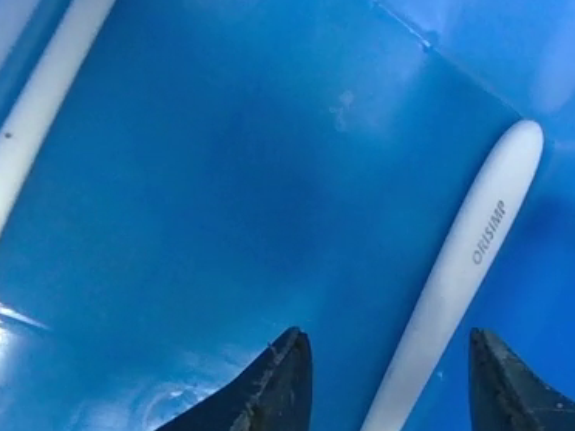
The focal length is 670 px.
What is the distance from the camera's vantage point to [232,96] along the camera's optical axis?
0.159m

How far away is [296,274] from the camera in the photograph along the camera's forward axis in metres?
0.168

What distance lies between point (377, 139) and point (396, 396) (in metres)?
0.069

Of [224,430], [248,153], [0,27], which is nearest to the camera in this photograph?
[224,430]

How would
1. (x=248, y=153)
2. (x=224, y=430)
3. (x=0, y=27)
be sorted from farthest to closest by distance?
1. (x=248, y=153)
2. (x=0, y=27)
3. (x=224, y=430)

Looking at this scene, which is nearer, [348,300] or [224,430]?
[224,430]

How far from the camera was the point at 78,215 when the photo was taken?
0.496 feet

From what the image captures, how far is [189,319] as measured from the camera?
0.529ft

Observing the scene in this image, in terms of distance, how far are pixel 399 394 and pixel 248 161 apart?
0.074 metres

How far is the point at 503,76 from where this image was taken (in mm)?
166

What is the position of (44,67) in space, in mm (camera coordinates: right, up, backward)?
(-47, 29, -142)

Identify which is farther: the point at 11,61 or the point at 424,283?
the point at 424,283

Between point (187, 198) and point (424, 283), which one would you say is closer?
point (187, 198)

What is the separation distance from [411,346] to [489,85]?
73 millimetres

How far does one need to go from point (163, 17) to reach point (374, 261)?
0.077 meters

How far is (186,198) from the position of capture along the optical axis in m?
0.158

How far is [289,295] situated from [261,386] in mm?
62

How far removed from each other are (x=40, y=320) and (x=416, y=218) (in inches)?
3.67

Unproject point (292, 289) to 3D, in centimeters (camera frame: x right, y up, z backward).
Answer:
(0.2, -1.9, -16.8)

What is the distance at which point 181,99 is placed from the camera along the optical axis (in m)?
0.156

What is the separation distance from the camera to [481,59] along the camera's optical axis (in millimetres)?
164

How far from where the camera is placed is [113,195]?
0.503 ft

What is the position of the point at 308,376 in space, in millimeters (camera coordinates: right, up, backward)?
(5, -34, -140)
